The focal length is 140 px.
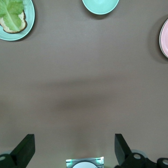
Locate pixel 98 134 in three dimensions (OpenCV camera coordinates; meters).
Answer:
(0.072, 0.246, 0.654)

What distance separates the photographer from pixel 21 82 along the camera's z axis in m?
0.577

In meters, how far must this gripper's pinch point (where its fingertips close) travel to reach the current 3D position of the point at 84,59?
0.433

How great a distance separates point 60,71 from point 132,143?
0.501 metres

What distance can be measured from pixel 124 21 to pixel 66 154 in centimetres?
66.9

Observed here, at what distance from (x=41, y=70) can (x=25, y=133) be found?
318 mm

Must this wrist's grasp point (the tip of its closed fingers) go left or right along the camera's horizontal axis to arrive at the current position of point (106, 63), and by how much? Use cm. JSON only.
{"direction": "right", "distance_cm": 10.5}

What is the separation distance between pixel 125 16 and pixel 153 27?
0.409ft

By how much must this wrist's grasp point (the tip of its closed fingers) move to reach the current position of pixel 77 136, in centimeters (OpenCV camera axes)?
(-2.1, 19.1, 49.0)

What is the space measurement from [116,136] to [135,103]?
525 mm

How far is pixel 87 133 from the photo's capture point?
2.137 feet

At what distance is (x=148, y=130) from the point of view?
2.166 feet

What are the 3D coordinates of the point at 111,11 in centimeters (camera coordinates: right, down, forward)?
(10.6, -27.9, 52.2)

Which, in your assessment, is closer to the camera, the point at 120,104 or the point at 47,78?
the point at 47,78

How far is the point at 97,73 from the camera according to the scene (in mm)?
581

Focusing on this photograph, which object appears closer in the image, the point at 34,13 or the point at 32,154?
the point at 32,154

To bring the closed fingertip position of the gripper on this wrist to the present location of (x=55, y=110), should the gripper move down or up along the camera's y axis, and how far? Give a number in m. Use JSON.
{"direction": "down", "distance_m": 0.054}

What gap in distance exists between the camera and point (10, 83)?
0.576 metres

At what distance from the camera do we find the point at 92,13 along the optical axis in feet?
1.711

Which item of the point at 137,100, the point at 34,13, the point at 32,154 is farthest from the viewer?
the point at 137,100

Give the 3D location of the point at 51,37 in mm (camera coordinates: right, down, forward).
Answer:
(-130, -184, 537)

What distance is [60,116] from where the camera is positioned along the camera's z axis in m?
0.623

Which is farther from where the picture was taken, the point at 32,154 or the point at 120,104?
the point at 120,104

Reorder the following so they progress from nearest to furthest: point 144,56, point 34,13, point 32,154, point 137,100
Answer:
point 32,154, point 34,13, point 144,56, point 137,100

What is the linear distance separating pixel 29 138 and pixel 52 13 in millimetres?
503

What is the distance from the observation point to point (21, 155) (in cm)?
11.8

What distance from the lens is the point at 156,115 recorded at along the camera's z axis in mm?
641
